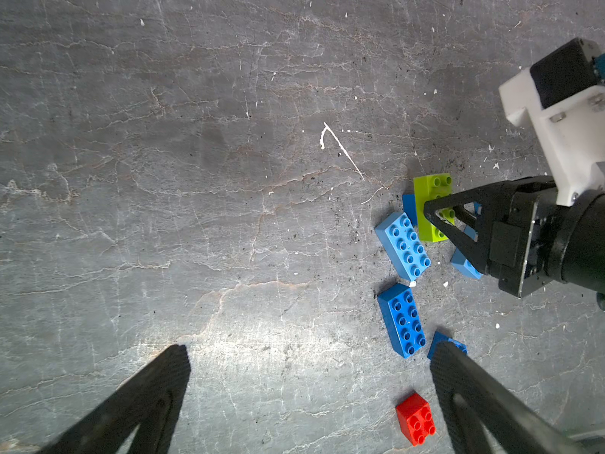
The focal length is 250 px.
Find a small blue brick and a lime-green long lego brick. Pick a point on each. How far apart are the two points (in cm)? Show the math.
Small blue brick: at (397, 305), depth ≈ 26.2 cm
Lime-green long lego brick: at (432, 186), depth ≈ 25.7 cm
Gap across the image ≈ 11.9 cm
Depth gap = 26.2 - 25.7 = 0.5 cm
Distance = sqrt(gap across the image^2 + depth gap^2) = sqrt(11.9^2 + 0.5^2) = 11.9 cm
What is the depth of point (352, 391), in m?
0.267
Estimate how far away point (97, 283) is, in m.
0.191
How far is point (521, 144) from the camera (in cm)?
36.2
